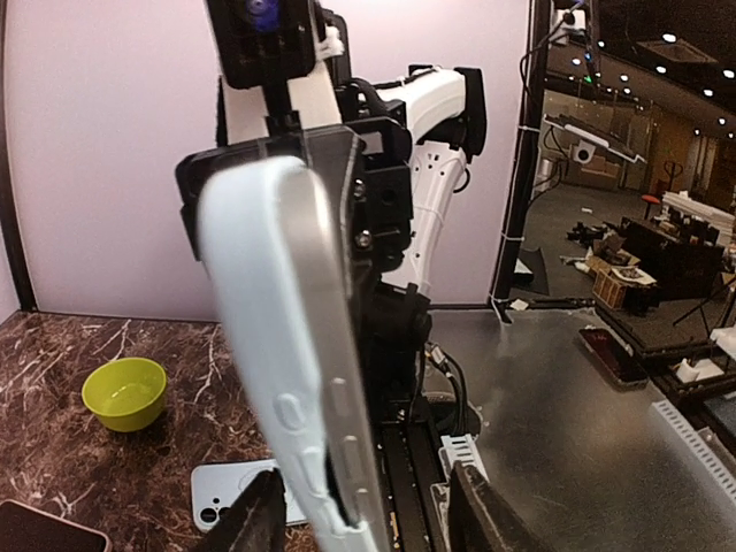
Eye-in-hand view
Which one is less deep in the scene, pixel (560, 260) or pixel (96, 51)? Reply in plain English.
Pixel (96, 51), by the look of it.

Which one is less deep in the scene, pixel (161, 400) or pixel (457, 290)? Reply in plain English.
Pixel (161, 400), by the look of it.

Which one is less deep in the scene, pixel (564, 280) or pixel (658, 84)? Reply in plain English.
Pixel (564, 280), by the look of it.

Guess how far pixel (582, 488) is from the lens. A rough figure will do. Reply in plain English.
Estimated at 361 mm.

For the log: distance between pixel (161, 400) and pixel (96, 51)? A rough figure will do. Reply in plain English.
Close to 594 mm.

